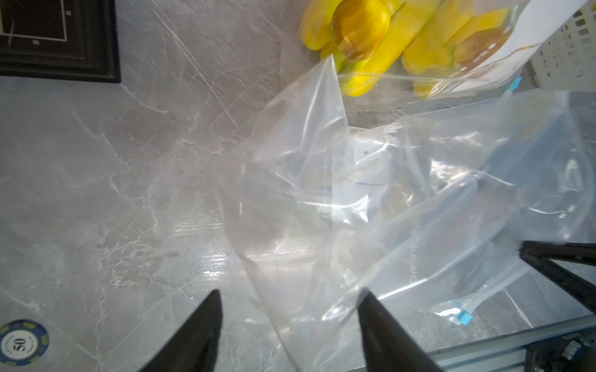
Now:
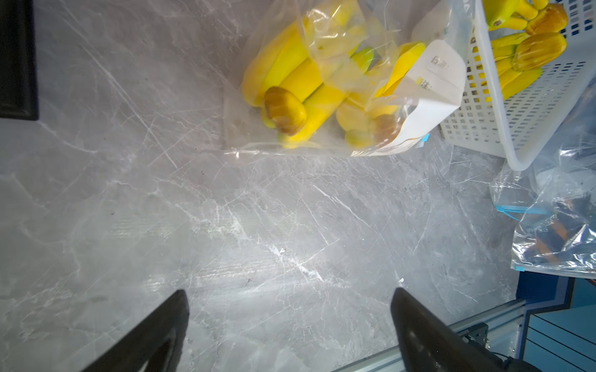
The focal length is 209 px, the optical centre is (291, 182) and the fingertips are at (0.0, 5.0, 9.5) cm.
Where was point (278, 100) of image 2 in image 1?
[355, 6]
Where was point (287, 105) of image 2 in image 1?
[366, 8]
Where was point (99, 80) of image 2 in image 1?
[167, 41]
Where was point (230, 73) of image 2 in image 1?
[285, 25]
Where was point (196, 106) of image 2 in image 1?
[253, 62]
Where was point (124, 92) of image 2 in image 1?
[188, 52]
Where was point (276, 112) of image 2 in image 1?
[350, 26]
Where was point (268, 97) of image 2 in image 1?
[341, 9]
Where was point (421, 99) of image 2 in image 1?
out of view
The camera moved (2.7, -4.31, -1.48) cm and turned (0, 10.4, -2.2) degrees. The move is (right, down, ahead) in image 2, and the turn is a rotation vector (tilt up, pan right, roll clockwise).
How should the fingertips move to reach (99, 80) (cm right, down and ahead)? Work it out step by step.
Same point in image 1: (167, 41)
Lens distortion: small
Without the rotation = (167, 41) rotated by (0, -10.4, 2.2) degrees = (116, 15)
Shift in y = 15 - 80 = -65 px
Pixels from centre = 15 - 182 = -167 px
Depth = (focal length · move down - pixels from centre · move ahead) / shift = (209 · (-4.31) - (-167) · (-1.48)) / (-65) = (-900.79 - 247.16) / (-65) = -1147.95 / (-65) = 17.7 cm
Right of the camera ≈ -16.3 cm
Down from the camera ≈ -8.2 cm
Offset = (right, down, depth) - fingertips = (-16.3, -8.2, 17.7) - (0.0, 5.0, 9.5) = (-16.3, -13.2, 8.2) cm
Between the fingers? no
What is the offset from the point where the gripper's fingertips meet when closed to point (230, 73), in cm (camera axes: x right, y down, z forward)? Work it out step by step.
Same point in image 1: (285, 25)
Lens distortion: small
Without the rotation = (285, 25) rotated by (0, -10.4, 2.2) degrees = (253, 21)
Shift in y = 21 - 73 = -52 px
Pixels from centre = 21 - 182 = -161 px
Depth = (focal length · move down - pixels from centre · move ahead) / shift = (209 · (-4.31) - (-161) · (-1.48)) / (-52) = (-900.79 - 238.28) / (-52) = -1139.07 / (-52) = 21.9 cm
Right of the camera ≈ -6.4 cm
Down from the camera ≈ -10.7 cm
Offset = (right, down, depth) - fingertips = (-6.4, -10.7, 21.9) - (0.0, 5.0, 9.5) = (-6.4, -15.7, 12.4) cm
Between the fingers? no
